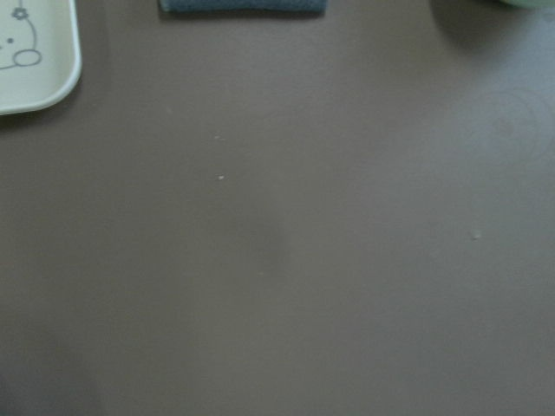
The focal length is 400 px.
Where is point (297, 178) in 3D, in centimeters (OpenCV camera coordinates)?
(1.3, -2.0, 28.7)

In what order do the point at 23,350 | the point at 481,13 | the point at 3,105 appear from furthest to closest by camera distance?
the point at 481,13
the point at 3,105
the point at 23,350

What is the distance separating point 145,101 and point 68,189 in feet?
0.266

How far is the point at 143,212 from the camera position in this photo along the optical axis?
0.911 feet

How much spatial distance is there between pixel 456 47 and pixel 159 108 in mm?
230

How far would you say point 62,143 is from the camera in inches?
11.07

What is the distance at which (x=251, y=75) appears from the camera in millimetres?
293

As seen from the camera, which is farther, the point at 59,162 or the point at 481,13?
the point at 481,13

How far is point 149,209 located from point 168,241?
0.026m

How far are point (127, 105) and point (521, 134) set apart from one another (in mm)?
296

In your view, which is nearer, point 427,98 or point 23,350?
point 23,350

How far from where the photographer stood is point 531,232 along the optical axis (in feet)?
0.977

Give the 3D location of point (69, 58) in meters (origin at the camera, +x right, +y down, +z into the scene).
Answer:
(-0.151, -0.107, 0.289)

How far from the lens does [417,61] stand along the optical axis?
30.5 centimetres

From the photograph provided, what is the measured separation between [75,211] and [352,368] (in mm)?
218

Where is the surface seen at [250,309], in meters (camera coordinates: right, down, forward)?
(-0.020, 0.071, 0.276)

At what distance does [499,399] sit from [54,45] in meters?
0.412

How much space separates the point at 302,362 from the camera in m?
0.274

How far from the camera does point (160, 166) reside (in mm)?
283

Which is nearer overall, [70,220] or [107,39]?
[70,220]

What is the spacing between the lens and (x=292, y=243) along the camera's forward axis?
0.927 feet

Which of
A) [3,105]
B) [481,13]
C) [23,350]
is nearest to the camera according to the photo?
[23,350]

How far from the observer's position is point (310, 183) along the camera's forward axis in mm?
288
